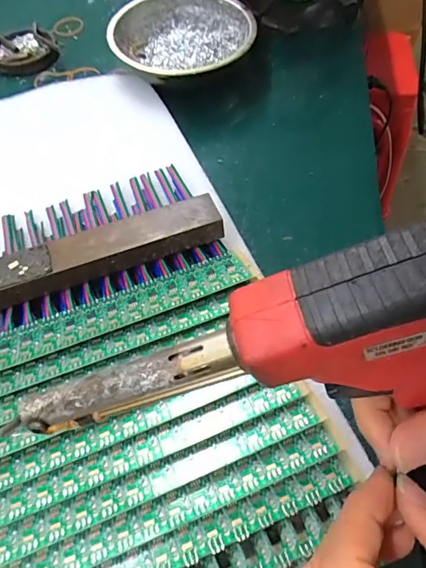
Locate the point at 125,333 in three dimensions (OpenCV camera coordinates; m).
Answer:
(-0.047, 0.027, 0.234)

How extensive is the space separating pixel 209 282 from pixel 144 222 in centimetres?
5.8

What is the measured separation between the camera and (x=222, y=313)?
9.22 inches

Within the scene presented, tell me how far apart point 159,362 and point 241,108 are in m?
0.307

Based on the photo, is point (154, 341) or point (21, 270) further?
point (21, 270)

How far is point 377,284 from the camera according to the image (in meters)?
0.116

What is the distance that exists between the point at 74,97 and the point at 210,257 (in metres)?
0.219

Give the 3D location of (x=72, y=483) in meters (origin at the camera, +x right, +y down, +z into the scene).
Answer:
(-0.065, 0.092, 0.200)

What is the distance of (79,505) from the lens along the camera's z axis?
19.8 centimetres

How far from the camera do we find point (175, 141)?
34.6 centimetres

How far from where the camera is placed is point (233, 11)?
0.407 m

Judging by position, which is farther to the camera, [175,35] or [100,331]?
[175,35]

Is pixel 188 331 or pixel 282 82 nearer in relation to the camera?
pixel 188 331

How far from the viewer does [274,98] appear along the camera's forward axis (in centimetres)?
38.3

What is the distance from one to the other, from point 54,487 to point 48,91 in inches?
12.64

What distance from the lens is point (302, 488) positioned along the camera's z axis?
20.4 cm

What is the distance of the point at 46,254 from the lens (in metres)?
0.257

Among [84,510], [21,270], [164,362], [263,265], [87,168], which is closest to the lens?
[164,362]

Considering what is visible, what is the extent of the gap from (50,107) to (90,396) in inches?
12.35

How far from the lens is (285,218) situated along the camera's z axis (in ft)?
1.029

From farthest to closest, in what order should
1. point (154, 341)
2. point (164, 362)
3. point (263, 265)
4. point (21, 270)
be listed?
point (263, 265) → point (21, 270) → point (154, 341) → point (164, 362)

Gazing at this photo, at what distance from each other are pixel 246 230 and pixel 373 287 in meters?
0.199

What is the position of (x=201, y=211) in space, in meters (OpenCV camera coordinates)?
(-0.007, -0.045, 0.266)
